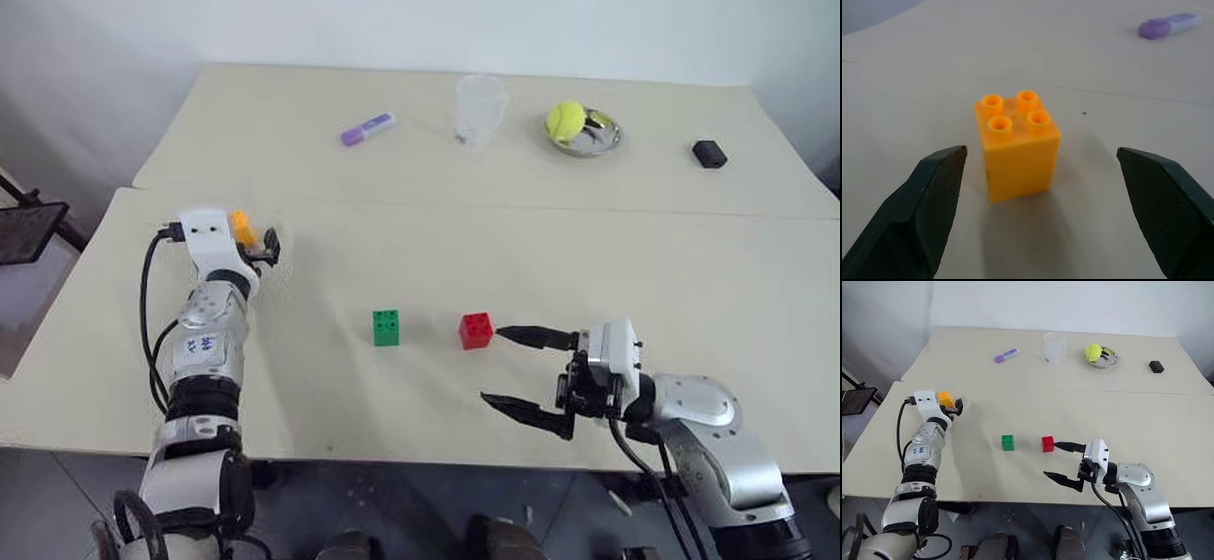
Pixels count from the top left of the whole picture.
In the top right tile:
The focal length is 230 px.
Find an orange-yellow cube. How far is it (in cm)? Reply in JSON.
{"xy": [1017, 142], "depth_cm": 9.7}
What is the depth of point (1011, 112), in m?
0.11
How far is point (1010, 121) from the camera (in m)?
0.10
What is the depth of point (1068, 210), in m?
0.11
